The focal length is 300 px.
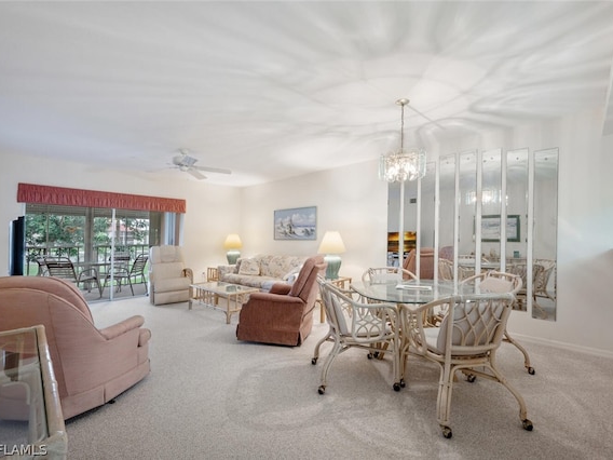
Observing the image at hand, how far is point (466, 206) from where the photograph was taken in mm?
3860

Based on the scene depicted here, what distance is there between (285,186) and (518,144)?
14.0 ft

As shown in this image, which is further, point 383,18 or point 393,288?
point 393,288

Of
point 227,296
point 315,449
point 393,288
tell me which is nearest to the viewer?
point 315,449

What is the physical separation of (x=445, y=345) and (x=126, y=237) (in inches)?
254

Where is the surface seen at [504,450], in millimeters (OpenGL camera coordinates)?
(1132, -1261, -1683)

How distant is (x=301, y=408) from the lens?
213 cm

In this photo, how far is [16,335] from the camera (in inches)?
60.2

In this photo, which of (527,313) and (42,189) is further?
(42,189)

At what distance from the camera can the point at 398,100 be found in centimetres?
282

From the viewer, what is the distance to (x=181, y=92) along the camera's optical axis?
277cm

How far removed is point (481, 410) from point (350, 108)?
278cm

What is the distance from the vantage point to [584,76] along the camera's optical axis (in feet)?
7.68

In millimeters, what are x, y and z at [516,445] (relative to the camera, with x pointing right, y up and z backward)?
(1231, -1262, -1725)

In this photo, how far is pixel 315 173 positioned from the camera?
5939mm

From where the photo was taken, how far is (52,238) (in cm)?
573

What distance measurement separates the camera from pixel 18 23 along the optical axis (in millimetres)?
1909

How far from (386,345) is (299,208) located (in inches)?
145

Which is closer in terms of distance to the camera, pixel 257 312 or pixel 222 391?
pixel 222 391

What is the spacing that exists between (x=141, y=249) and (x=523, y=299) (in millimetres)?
6898

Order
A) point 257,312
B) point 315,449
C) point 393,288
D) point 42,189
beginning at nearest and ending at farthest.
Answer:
point 315,449
point 393,288
point 257,312
point 42,189

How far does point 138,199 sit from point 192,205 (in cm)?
111

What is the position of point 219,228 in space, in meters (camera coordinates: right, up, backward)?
(-2.09, 0.04, -7.38)
